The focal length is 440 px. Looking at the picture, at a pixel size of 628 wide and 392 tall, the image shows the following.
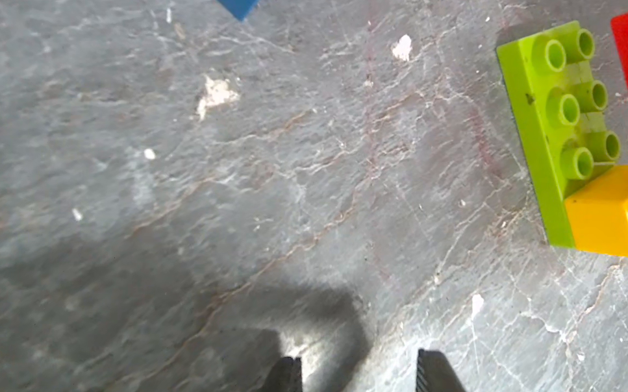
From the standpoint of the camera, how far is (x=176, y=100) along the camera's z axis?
3.64 inches

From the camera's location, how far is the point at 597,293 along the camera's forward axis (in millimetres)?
148

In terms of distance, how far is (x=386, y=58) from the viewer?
0.370 feet

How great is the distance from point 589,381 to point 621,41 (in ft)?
0.35

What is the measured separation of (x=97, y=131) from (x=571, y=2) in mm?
156

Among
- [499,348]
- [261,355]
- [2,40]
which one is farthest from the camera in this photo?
[499,348]

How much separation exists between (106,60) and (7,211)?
0.03 metres

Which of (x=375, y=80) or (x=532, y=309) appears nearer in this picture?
(x=375, y=80)

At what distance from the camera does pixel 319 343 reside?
0.349ft

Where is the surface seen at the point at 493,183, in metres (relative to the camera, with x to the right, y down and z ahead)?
(0.055, -0.004, 0.128)

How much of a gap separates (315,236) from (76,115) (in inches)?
2.14

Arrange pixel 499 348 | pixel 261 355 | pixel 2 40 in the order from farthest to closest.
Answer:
pixel 499 348
pixel 261 355
pixel 2 40

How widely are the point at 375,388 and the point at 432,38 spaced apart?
0.290ft

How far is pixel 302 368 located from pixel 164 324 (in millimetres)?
32

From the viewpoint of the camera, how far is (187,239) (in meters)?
0.09

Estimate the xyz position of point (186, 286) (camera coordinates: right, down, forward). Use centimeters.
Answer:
(-2.5, 1.7, 9.4)

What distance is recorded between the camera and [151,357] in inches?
3.64

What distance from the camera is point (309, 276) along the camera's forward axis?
105 mm

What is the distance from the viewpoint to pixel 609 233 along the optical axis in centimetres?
11.7

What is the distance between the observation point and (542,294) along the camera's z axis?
0.14 m

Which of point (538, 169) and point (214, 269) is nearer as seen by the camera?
point (214, 269)

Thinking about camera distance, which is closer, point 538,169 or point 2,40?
point 2,40

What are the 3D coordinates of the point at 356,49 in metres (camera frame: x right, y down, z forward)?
(0.011, -0.036, 0.109)
